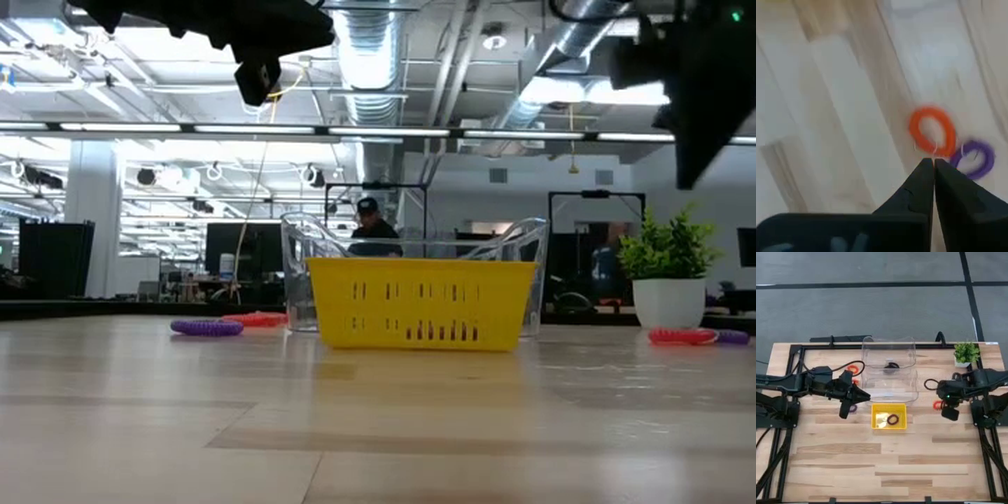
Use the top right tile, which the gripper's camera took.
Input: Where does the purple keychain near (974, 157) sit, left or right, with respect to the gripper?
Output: right
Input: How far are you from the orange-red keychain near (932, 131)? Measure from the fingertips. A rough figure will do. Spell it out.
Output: thirteen centimetres
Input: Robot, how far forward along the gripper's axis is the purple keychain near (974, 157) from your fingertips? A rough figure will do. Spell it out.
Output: twelve centimetres
